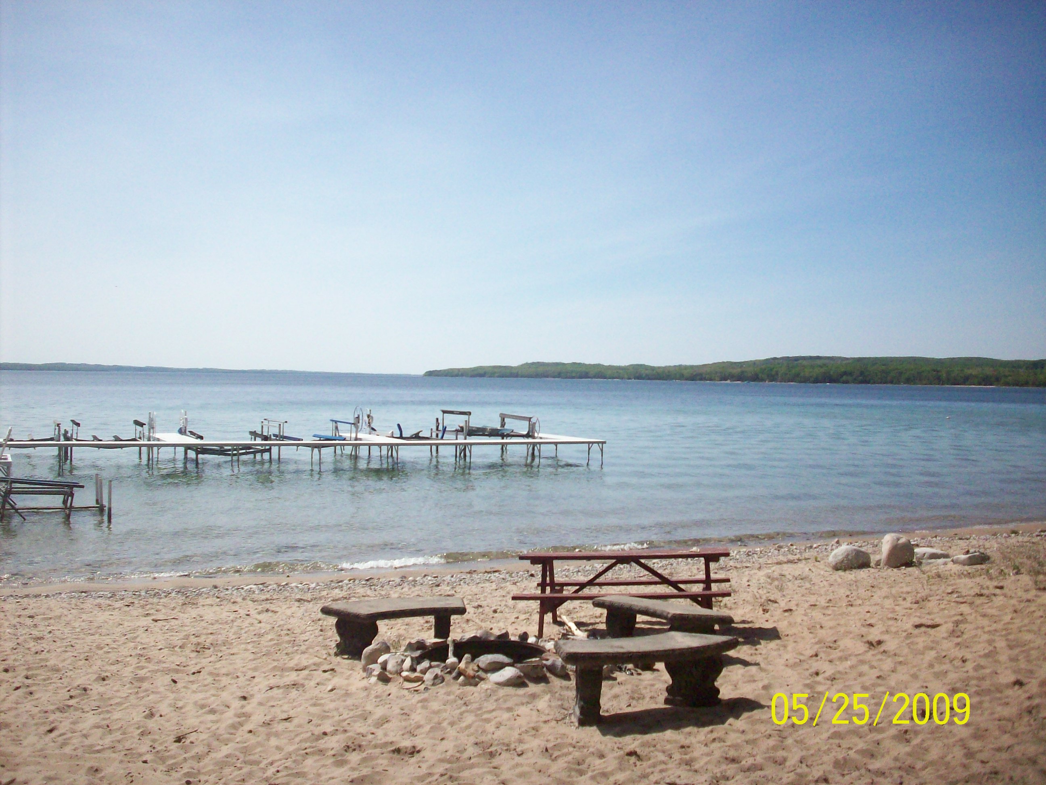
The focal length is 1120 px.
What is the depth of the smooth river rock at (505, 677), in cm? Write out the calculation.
Edge pixels: (488, 676), (523, 676)
Real span ≈ 24.0 cm
Span in the image = 523 - 488 = 35 px
Depth = focal length · real span / span in the image = 1120 · 24.0 / 35 = 768.0 cm
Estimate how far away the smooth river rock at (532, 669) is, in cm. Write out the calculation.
Edge pixels: (514, 667), (544, 667)
Real span ≈ 21.0 cm
Span in the image = 544 - 514 = 30 px
Depth = focal length · real span / span in the image = 1120 · 21.0 / 30 = 784.0 cm
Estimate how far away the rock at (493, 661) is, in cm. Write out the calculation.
Edge pixels: (475, 664), (513, 661)
Real span ≈ 26.9 cm
Span in the image = √((513 - 475)² + (664 - 661)²) = 38 px
Depth = focal length · real span / span in the image = 1120 · 26.9 / 38 = 792.8 cm
